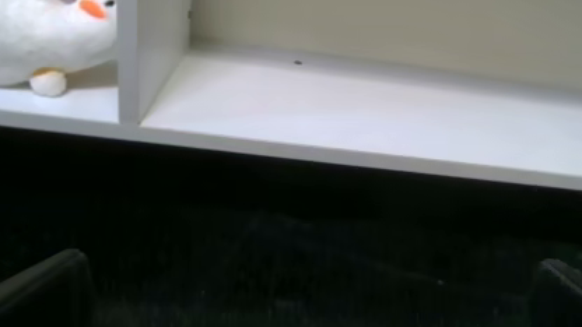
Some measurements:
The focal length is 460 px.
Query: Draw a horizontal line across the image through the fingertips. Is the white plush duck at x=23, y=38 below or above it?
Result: In the image, the white plush duck at x=23, y=38 is above the fingertips.
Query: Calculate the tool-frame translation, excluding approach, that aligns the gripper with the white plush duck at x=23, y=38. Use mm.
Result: You'd move 205 mm to the left and 25 mm down.
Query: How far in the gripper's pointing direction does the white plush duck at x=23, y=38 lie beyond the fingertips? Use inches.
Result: 9.0 in along the approach axis.
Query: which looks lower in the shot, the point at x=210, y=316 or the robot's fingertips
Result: In the shot, the point at x=210, y=316 appears lower than the robot's fingertips.
